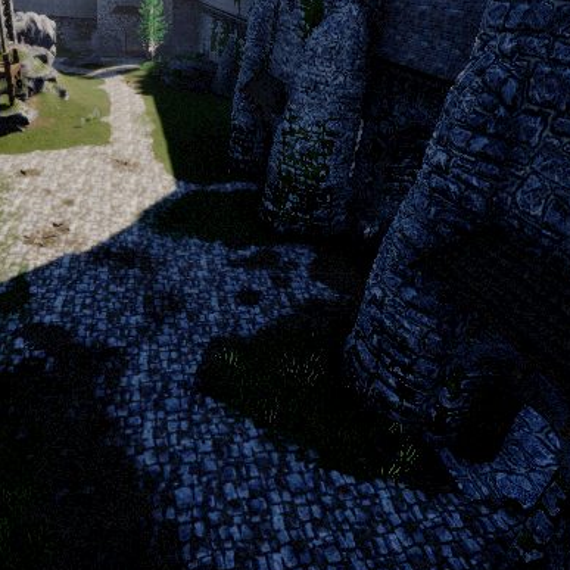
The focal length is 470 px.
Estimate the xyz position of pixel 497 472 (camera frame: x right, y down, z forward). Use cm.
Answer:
(548, 482, 1376)

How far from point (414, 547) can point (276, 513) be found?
314 centimetres

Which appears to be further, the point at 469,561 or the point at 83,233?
the point at 83,233

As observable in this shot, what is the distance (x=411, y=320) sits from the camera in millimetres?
13179

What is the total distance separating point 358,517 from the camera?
471 inches

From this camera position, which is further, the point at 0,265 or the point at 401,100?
the point at 401,100

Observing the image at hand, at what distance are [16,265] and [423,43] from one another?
17.4 metres

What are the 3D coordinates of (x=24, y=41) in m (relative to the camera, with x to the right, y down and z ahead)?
(-22.34, -20.82, 36.18)

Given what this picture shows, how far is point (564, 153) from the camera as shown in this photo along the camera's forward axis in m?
9.27

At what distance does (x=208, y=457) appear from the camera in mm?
12385

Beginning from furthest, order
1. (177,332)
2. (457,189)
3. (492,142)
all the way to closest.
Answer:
(177,332)
(457,189)
(492,142)

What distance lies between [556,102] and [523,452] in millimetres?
9664

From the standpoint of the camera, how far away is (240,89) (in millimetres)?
26947

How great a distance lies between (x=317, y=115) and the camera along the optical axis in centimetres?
2049

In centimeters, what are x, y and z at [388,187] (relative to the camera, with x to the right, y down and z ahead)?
(467, -460, 2209)

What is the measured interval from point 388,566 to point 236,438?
4.40 m

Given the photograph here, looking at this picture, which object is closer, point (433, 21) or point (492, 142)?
point (492, 142)

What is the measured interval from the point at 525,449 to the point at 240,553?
8.60m

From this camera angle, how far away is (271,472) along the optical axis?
489 inches

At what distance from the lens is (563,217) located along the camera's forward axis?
9468mm

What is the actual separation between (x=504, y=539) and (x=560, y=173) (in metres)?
8.37

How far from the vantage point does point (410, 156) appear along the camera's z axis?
21.4 meters

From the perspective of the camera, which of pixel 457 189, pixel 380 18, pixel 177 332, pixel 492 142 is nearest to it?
pixel 492 142
